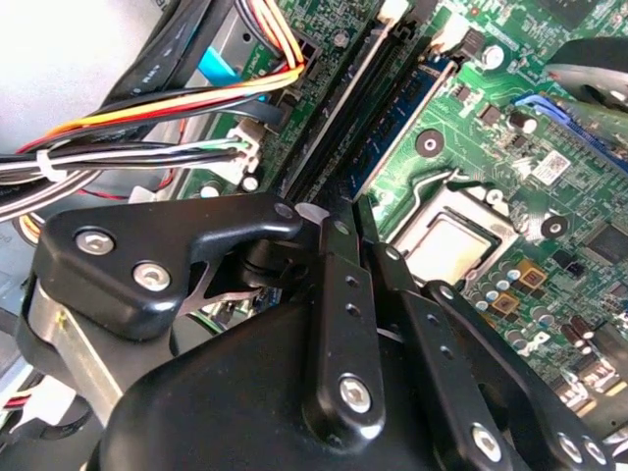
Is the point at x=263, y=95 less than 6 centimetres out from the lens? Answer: no
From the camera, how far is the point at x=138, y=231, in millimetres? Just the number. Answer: 82
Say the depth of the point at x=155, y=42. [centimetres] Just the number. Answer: 9.8
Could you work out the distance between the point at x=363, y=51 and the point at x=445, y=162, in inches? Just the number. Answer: 2.6
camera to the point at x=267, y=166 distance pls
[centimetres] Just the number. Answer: 16.6
